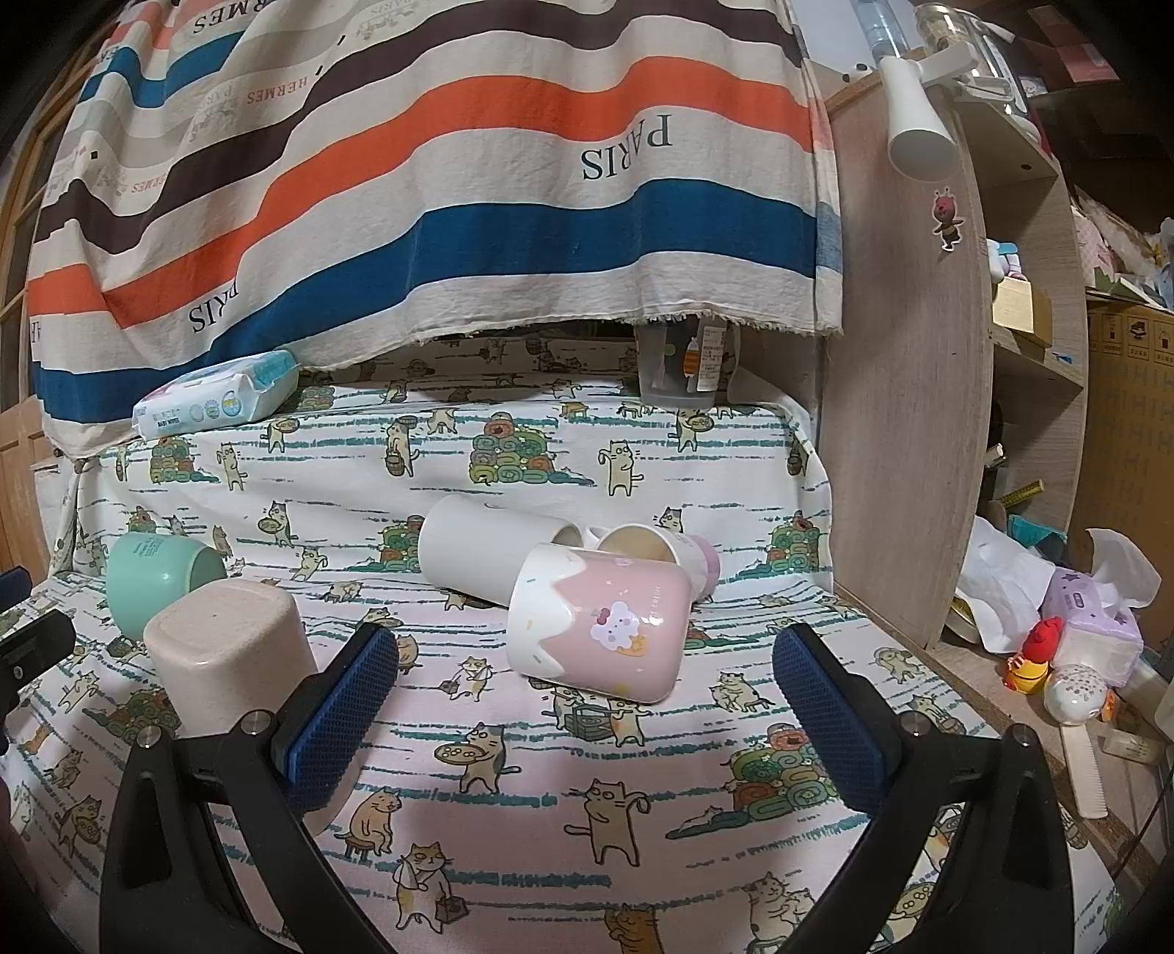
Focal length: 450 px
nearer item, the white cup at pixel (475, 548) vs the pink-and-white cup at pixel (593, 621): the pink-and-white cup
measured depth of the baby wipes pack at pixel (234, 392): 336 mm
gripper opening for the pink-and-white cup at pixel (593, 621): 93 mm
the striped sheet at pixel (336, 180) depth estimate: 319 mm
